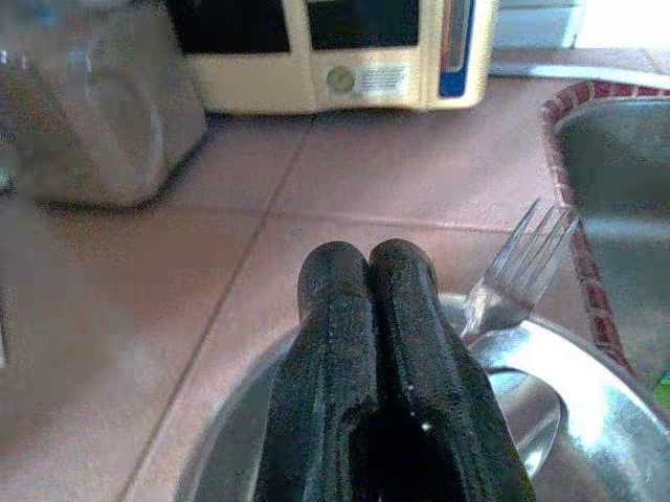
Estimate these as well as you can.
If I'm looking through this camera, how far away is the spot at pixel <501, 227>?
Looks like 0.251 m.
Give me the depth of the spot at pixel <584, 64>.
That's 0.379 m.
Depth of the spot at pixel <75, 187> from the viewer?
0.269 m.
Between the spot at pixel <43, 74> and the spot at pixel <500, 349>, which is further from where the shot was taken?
The spot at pixel <43, 74> is the farther one.
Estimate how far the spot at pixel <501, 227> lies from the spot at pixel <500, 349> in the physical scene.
roughly 0.109 m
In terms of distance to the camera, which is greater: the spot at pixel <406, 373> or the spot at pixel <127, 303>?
The spot at pixel <127, 303>, I'd say.
